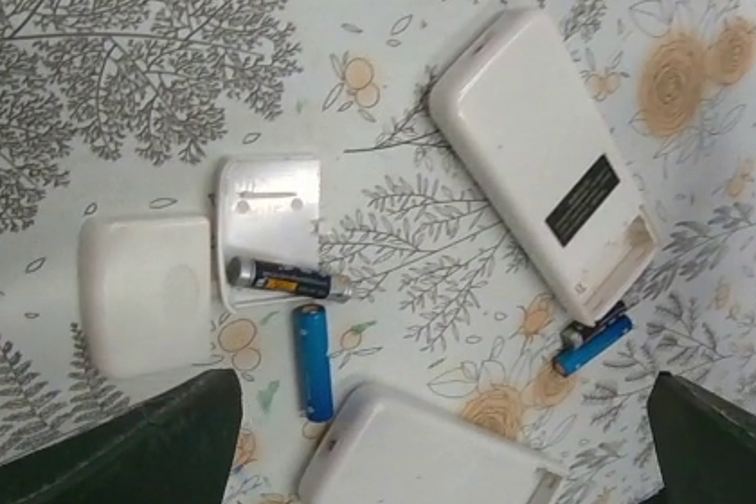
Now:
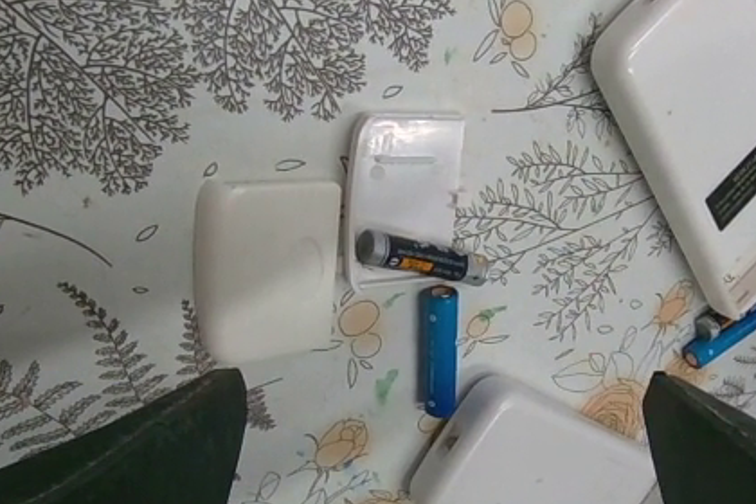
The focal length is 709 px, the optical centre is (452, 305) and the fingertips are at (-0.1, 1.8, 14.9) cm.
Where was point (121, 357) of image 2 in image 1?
[16, 375]
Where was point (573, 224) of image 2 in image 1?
[431, 246]
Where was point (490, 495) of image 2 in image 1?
[373, 493]
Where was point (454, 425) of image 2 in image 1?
[334, 430]
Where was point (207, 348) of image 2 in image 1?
[97, 365]
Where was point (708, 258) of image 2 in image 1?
[556, 272]
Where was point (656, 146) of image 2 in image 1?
[493, 176]
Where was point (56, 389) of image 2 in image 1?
out of view
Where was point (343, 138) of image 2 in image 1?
[209, 178]
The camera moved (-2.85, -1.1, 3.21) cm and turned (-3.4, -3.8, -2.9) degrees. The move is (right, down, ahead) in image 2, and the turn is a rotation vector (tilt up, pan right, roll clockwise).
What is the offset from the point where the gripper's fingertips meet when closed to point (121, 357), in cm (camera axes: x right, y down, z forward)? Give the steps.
In image 1: (16, 375)
Lens distortion: small
Without the rotation = (16, 375) rotated by (3.4, 3.8, 2.9) degrees = (78, 311)
Parallax in y = 311 - 357 = -46 px
Pixels from centre = 311 - 305 = 6 px
Depth = (focal length * move down - pixels from centre * move ahead) / parallax = (709 * (-1.1) - 6 * 3.21) / (-46) = (-779.9 - 19.26) / (-46) = -799.16 / (-46) = 17.4 cm
Right of the camera = (x - centre x) * depth / focal length = (121 - 452) * 17.4 / 709 = -8.1 cm
Down from the camera = (y - centre y) * depth / focal length = (357 - 305) * 17.4 / 709 = 1.3 cm
Offset = (right, down, depth) - fingertips = (-8.1, 1.3, 17.4) - (-0.1, 1.8, 14.9) = (-8.0, -0.5, 2.5) cm
Between the fingers? no
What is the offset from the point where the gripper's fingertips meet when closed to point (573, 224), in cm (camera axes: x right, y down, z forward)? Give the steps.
In image 1: (431, 246)
Lens distortion: small
Without the rotation = (431, 246) rotated by (3.4, 3.8, 2.9) degrees = (482, 204)
Parallax in x = 482 - 573 = -91 px
Pixels from centre = 482 - 452 = 30 px
Depth = (focal length * move right - pixels from centre * move ahead) / parallax = (709 * (-2.85) - 30 * 3.21) / (-91) = (-2020.65 - 96.3) / (-91) = -2116.95 / (-91) = 23.3 cm
Right of the camera = (x - centre x) * depth / focal length = (573 - 452) * 23.3 / 709 = 4.0 cm
Down from the camera = (y - centre y) * depth / focal length = (224 - 305) * 23.3 / 709 = -2.7 cm
Offset = (right, down, depth) - fingertips = (4.0, -2.7, 23.3) - (-0.1, 1.8, 14.9) = (4.1, -4.5, 8.4) cm
Between the fingers? no
